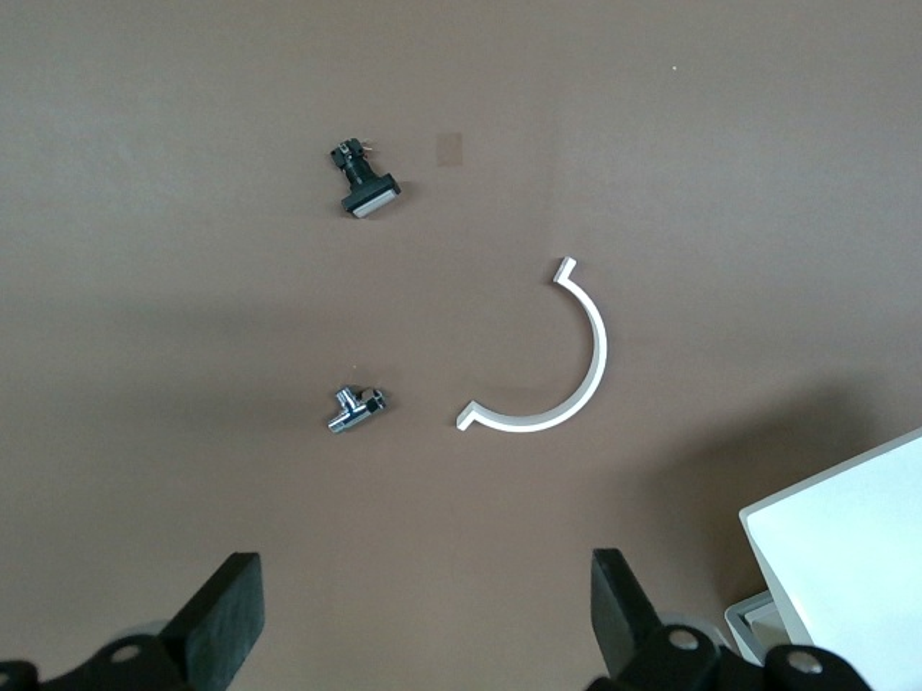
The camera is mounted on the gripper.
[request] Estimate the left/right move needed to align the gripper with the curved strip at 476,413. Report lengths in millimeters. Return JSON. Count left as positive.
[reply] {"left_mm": -20}
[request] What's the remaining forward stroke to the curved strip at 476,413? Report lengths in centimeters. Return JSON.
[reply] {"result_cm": 37.6}
